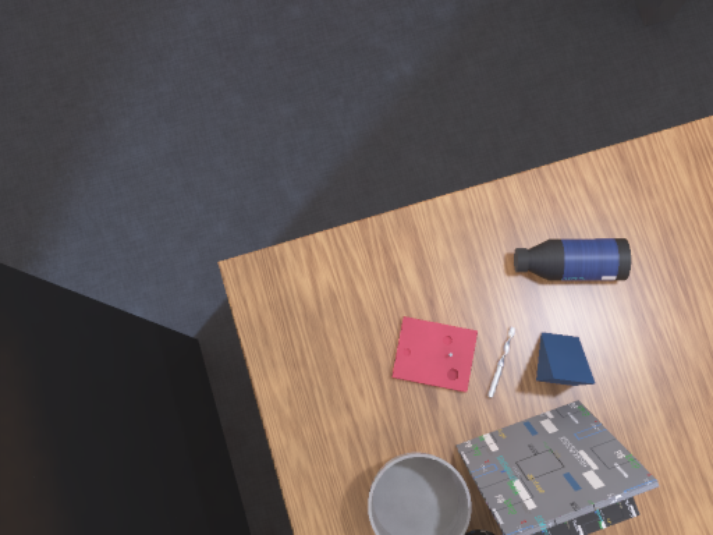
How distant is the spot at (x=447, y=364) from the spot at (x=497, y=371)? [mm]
63 mm.
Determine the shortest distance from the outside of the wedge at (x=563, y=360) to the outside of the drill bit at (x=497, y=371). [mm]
32 mm.
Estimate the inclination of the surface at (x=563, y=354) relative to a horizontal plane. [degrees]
59 degrees.
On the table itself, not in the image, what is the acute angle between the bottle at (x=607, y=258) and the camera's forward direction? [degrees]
86 degrees.
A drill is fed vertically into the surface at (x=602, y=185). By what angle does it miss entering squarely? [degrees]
0 degrees.
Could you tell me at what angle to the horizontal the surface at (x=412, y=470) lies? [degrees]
0 degrees.
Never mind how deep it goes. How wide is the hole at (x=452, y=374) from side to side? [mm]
15 mm.
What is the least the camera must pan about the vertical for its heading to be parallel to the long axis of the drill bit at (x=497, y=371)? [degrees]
24 degrees.
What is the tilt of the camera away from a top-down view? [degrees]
9 degrees.
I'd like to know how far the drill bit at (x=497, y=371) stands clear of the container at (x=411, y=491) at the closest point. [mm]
96 mm.
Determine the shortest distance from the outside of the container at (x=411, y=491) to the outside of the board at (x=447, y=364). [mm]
82 mm.
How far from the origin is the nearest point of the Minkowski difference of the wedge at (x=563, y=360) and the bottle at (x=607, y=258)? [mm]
65 mm.
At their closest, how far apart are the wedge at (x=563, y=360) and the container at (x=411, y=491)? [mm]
149 mm.
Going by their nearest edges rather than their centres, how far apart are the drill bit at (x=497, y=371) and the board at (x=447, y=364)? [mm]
25 mm.
